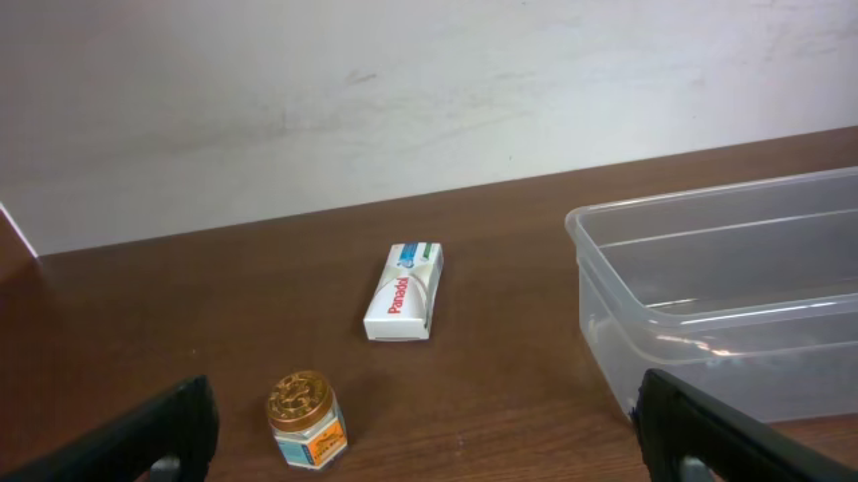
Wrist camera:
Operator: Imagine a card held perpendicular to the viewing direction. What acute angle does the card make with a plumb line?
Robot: 29°
